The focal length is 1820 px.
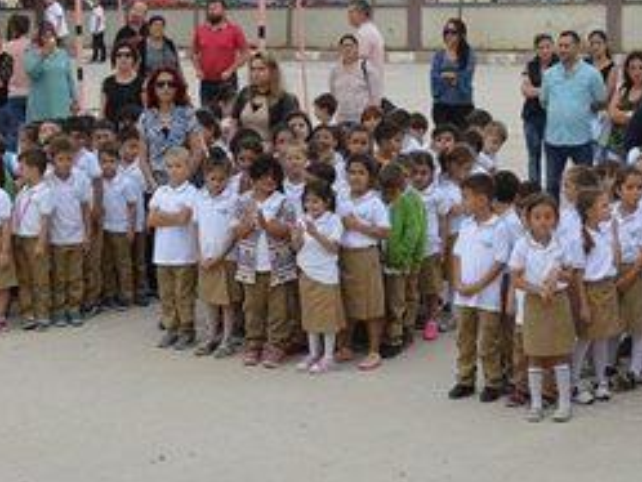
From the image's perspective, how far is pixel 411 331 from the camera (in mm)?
12048

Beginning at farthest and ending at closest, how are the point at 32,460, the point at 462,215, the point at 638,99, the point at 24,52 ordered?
1. the point at 24,52
2. the point at 638,99
3. the point at 462,215
4. the point at 32,460

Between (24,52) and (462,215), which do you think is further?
(24,52)

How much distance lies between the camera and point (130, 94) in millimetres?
15139

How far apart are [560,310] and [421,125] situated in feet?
12.1

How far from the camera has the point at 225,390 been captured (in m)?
10.9

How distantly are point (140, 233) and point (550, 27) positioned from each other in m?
22.8

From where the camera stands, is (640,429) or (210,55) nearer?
(640,429)

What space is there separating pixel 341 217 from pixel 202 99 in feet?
19.2

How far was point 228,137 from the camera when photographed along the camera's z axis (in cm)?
1344

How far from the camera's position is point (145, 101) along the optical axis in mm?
14296

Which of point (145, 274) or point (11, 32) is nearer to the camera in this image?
point (145, 274)

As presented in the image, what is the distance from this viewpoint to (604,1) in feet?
113

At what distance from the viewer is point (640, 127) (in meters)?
13.9

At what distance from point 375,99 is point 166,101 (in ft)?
8.28

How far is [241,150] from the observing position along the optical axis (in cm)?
1229

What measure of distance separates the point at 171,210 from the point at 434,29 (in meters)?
24.3

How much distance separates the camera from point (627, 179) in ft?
34.9

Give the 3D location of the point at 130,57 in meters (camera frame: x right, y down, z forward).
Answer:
(-1.57, -1.51, 15.12)

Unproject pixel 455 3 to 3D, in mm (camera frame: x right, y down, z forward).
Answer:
(2664, -4724, 36102)

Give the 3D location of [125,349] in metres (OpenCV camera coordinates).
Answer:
(-1.27, 0.70, 12.00)

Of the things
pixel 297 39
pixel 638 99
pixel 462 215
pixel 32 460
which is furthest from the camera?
pixel 297 39

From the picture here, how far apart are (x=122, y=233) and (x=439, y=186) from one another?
7.69 feet
